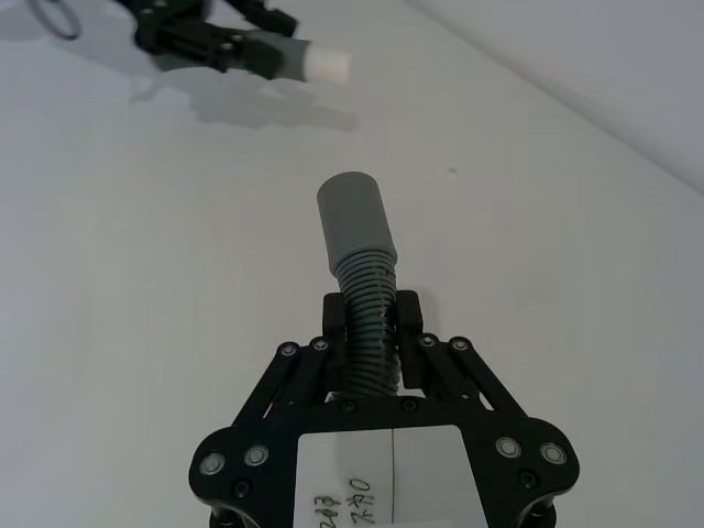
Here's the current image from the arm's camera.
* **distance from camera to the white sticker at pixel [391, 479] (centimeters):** 9.9
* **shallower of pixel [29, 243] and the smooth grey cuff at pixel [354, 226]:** smooth grey cuff at pixel [354, 226]
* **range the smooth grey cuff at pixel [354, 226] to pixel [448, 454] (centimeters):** 9.8
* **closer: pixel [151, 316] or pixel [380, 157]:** pixel [151, 316]
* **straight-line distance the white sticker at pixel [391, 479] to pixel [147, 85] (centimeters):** 36.4
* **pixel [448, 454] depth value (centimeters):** 10.4
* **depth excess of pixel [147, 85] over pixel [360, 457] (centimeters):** 24.6
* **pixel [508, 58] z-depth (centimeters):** 38.7
